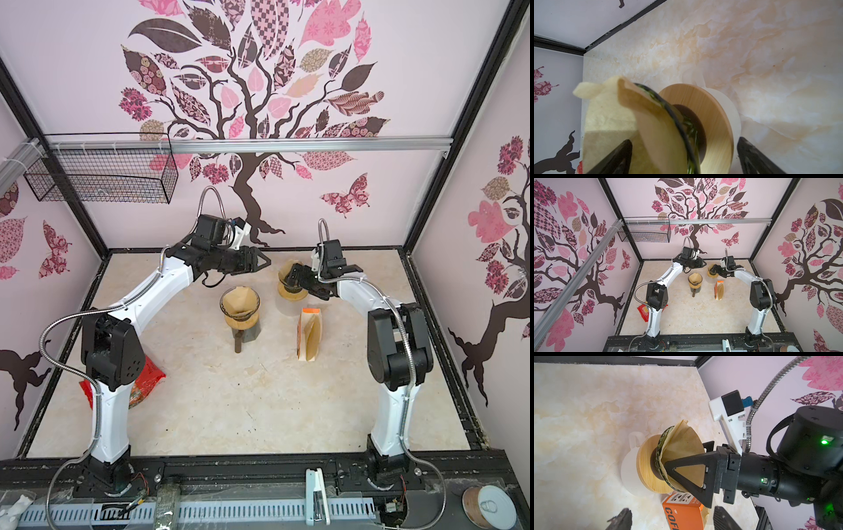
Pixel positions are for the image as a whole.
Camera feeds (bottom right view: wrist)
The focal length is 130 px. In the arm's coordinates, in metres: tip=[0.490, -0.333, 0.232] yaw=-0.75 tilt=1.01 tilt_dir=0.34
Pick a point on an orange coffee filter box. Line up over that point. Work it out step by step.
Orange coffee filter box: pixel (683, 521)
Where the gripper would land: (603, 505)
Gap right in the image ~ 0.152 m
Gap up in the image ~ -0.031 m
Image right, in the arm's axes = (cos(yaw), sin(yaw)) = (cos(-0.75), sin(-0.75)) = (0.732, -0.682)
Image up, in the arm's axes = (-sin(yaw), cos(yaw)) = (0.682, 0.732)
Move = gap right * image right + gap up * image up = 0.152 * (0.732, -0.682) + (-0.031) * (0.682, 0.732) = (0.090, -0.126) m
Goal = tip + move = (0.490, -0.333) + (0.090, -0.126) = (0.580, -0.459) m
Distance to move = sqrt(0.090**2 + (-0.126)**2) = 0.155 m
Lined up already (within 0.02 m)? 0.155 >= 0.02, so no
